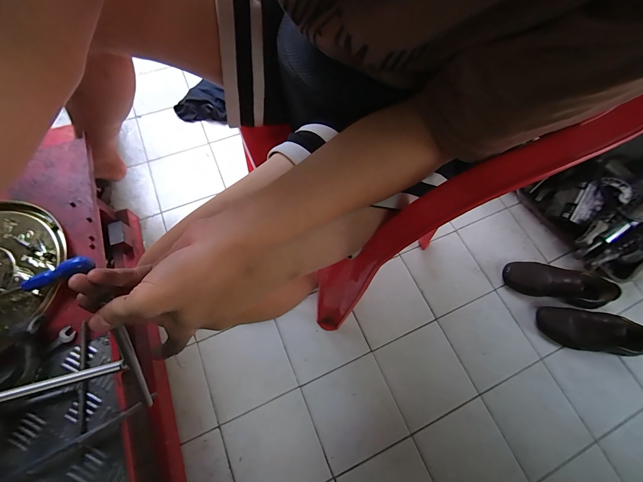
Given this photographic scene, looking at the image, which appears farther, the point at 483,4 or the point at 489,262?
the point at 489,262

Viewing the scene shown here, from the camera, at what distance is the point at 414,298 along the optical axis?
803 millimetres

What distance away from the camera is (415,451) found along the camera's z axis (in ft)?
2.203

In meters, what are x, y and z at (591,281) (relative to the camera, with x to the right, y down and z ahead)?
(0.783, 0.118, 0.835)

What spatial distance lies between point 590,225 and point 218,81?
1.026m

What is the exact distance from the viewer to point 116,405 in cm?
38.9

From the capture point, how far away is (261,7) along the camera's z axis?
1.220ft

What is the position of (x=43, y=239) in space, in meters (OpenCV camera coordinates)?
(-0.454, -0.002, 0.470)

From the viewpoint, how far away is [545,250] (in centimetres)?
90.9

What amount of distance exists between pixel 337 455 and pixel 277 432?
0.145 meters

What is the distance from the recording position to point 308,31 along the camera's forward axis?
0.932ft

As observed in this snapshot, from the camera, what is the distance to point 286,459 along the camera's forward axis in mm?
648

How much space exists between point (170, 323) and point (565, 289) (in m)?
0.964

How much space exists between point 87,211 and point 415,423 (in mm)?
813

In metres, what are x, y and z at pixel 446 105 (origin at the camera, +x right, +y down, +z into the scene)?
(0.107, -0.116, 0.247)

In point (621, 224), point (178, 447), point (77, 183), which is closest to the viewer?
point (77, 183)

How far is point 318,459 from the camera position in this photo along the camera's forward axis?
2.123 ft

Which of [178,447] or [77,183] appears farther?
[178,447]

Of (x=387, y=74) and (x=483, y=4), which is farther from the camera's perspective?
(x=387, y=74)

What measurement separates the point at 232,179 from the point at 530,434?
1074 millimetres

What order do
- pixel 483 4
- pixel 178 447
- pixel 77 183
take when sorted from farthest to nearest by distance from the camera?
pixel 178 447
pixel 77 183
pixel 483 4

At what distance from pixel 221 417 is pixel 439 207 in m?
0.684

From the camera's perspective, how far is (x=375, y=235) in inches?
13.71
